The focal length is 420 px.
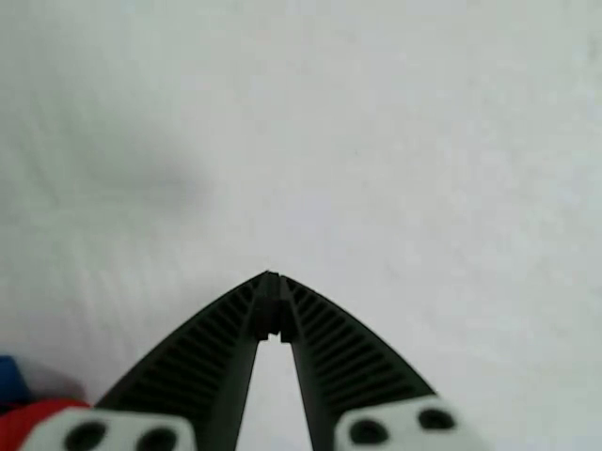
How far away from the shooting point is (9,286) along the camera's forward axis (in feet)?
0.584

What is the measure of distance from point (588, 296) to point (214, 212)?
155 millimetres

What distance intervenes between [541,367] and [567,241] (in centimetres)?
5.9

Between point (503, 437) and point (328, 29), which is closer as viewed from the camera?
point (328, 29)

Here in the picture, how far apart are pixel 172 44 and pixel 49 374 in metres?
0.154

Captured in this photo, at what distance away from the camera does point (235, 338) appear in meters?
0.101

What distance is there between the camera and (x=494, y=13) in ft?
0.465

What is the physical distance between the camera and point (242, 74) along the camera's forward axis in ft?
0.489

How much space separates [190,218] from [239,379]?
0.084 metres

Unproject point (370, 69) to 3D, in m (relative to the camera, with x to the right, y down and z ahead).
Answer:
(0.024, -0.055, 0.148)

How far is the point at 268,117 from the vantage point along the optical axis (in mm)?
154

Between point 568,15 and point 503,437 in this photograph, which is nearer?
point 568,15

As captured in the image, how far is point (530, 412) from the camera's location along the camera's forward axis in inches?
7.63

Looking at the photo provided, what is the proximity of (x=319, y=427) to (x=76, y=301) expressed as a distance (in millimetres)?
139

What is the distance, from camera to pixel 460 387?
19.0 centimetres

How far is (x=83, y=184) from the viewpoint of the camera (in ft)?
0.535

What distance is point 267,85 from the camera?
0.493 feet

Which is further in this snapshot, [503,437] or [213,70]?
[503,437]

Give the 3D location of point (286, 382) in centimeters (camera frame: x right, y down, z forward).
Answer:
(-0.7, 7.0, 19.2)

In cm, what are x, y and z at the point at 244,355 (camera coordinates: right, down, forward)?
(-1.4, 3.1, 10.1)
